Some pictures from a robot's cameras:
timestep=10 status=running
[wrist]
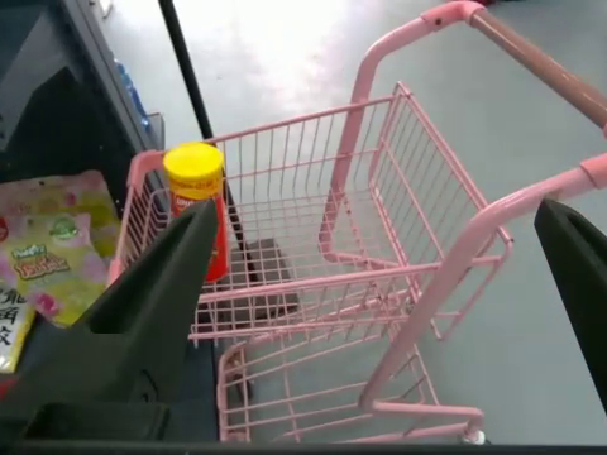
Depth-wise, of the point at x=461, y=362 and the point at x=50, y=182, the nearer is the point at x=50, y=182.
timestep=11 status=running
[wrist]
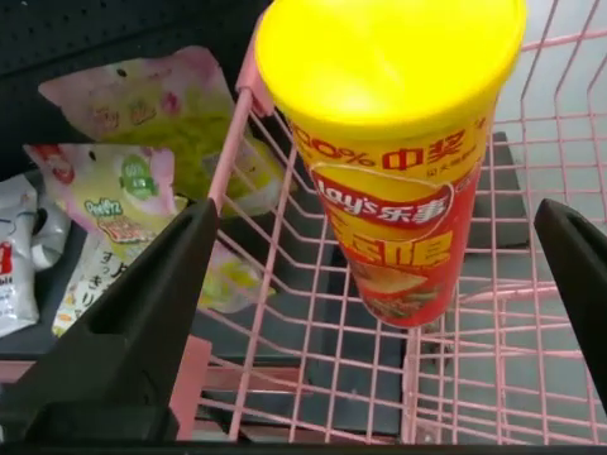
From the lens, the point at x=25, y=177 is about 61.5 cm away.
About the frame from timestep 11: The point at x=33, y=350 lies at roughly 53.6 cm from the camera.
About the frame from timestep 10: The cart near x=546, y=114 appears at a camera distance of 198.0 cm.
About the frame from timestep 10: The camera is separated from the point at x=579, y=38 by 244.0 cm.
